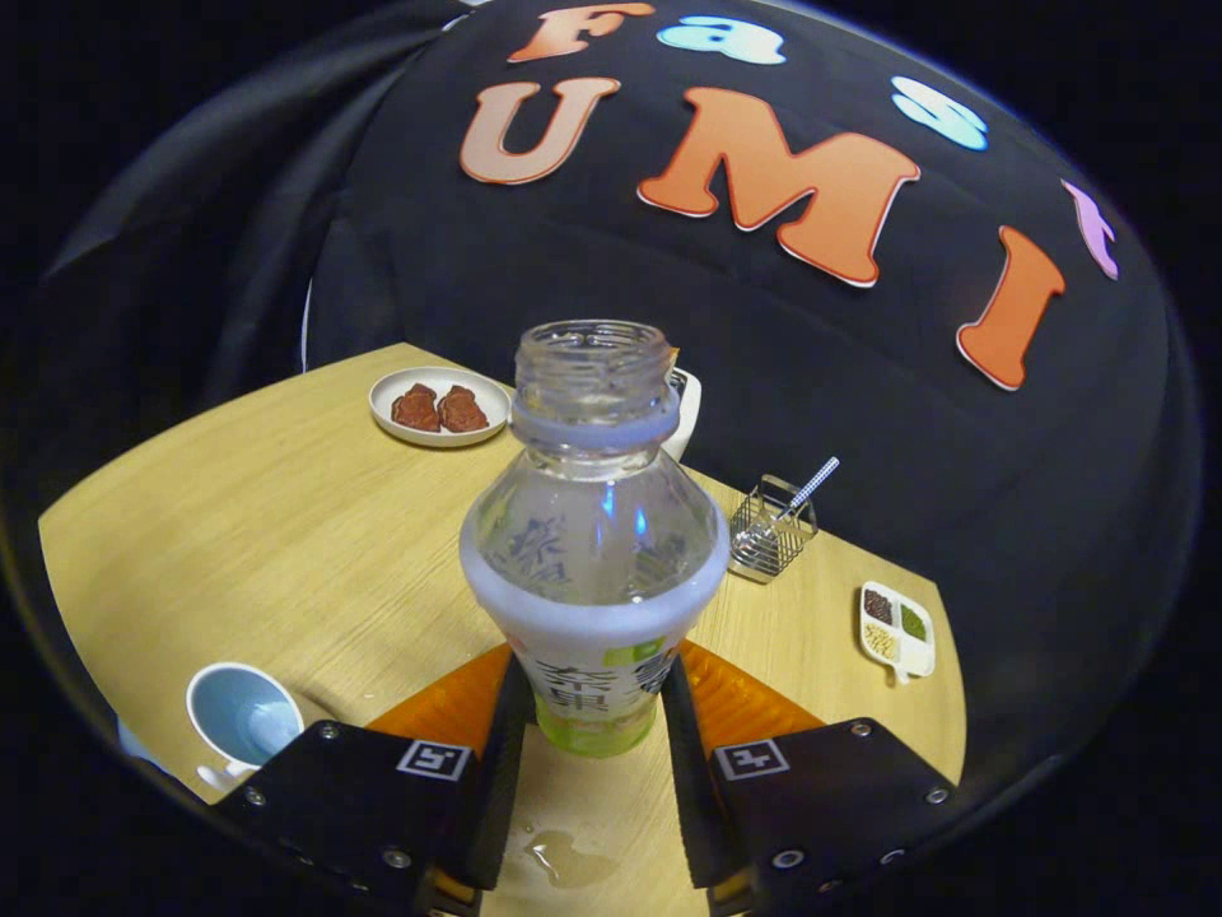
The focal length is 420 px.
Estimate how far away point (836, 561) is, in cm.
51.5
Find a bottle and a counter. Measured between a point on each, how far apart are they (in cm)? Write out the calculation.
Bottle: pixel (595, 535), depth ≈ 7.7 cm
Counter: pixel (308, 535), depth ≈ 32.1 cm
Difference in the image plane ≈ 27.9 cm
Depth difference = 32.1 − 7.7 = 24.4 cm
Distance = √(difference in the image plane² + depth difference²) = √(27.9² + 24.4²) = 37.1 cm
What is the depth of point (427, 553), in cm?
35.3
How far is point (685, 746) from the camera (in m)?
0.081
